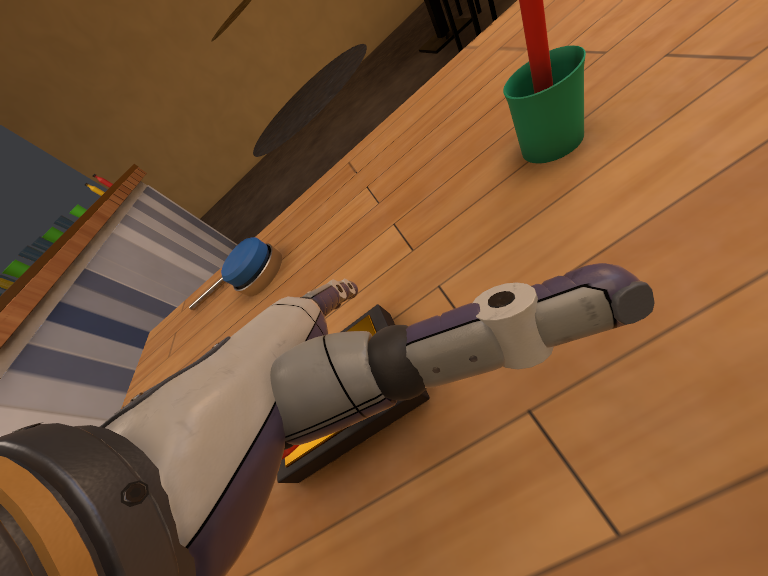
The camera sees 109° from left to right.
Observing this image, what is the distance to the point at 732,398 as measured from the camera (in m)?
0.17

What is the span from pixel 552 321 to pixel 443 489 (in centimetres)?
22.7

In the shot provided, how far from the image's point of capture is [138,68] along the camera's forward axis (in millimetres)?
3670

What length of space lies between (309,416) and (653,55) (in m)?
0.54

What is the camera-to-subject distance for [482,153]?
0.42m

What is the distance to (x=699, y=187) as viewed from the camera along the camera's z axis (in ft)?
0.78

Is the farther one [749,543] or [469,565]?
[469,565]

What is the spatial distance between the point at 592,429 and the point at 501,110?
460mm

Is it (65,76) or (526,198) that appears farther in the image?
(65,76)

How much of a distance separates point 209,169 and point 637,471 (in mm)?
5832

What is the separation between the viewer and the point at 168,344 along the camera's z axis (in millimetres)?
720

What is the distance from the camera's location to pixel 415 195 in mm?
456

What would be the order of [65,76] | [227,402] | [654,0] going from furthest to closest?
[65,76]
[654,0]
[227,402]

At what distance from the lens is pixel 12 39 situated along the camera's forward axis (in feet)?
10.55

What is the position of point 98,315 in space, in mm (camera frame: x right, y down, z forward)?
(-1329, 128, 1287)

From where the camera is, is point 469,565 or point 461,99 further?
point 461,99

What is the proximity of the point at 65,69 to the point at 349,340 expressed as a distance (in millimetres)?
5931

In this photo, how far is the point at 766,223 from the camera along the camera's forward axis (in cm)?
20.2

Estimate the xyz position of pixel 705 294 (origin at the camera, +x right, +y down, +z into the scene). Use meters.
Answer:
(0.233, 0.005, 0.201)

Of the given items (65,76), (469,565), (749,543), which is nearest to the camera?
(749,543)

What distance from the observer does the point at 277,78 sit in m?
4.18

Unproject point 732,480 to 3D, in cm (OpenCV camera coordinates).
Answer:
(19.6, 10.8, 15.5)

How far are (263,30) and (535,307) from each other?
5.44 m
